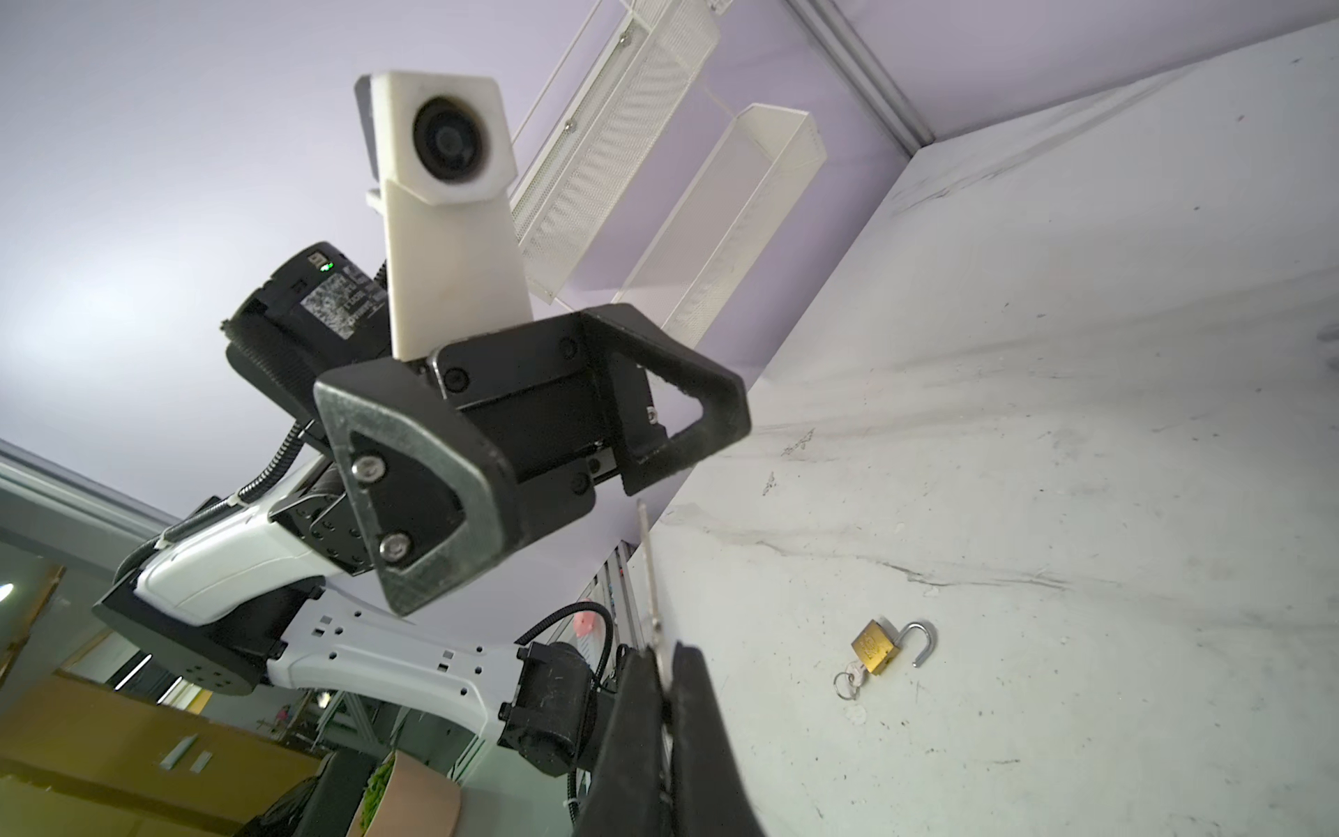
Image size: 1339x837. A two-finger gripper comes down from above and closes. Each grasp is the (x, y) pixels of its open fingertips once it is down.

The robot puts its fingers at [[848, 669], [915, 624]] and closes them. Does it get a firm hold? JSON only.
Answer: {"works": false, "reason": "slips"}

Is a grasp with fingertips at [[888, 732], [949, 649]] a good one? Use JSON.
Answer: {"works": false, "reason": "misses"}

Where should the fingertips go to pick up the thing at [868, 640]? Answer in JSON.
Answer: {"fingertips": [[859, 614], [905, 686]]}

